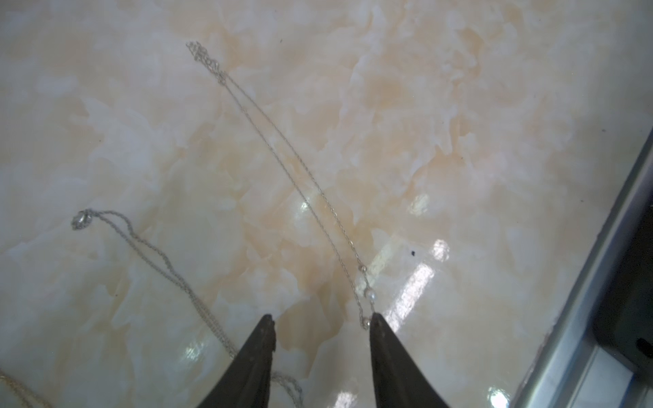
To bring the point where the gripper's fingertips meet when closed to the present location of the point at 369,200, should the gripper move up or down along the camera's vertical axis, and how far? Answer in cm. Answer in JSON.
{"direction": "up", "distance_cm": 4.9}

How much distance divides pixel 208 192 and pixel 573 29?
0.265 m

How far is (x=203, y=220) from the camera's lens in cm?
13.1

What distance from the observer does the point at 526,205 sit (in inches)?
5.36

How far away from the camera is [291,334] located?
12.2 cm

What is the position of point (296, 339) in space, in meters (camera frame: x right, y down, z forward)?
(-0.014, 0.070, 0.121)

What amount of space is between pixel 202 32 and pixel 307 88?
80 mm

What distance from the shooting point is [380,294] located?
0.126 metres

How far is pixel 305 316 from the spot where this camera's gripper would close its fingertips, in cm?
3.1

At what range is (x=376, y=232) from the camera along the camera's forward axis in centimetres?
13.2

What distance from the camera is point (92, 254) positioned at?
126mm

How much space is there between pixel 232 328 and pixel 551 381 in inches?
6.70

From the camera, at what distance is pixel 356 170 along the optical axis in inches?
5.44

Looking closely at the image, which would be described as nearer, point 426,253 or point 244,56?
point 426,253

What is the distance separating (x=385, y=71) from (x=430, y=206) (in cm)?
8.7

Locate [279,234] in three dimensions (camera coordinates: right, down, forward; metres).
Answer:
(-0.025, 0.019, 0.131)

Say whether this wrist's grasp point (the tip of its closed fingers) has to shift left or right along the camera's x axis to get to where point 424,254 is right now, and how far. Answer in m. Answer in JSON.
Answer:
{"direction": "right", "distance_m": 0.057}

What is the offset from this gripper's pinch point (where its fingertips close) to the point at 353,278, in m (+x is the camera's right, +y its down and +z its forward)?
(0.017, -0.009, 0.032)

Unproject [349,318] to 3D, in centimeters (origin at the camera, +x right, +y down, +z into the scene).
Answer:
(1.4, 6.1, 12.3)

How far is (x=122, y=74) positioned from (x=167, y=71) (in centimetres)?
2.8

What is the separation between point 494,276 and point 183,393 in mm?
175

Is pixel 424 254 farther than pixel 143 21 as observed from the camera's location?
No

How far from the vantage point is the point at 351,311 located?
0.124 meters

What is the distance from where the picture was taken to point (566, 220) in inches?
5.32
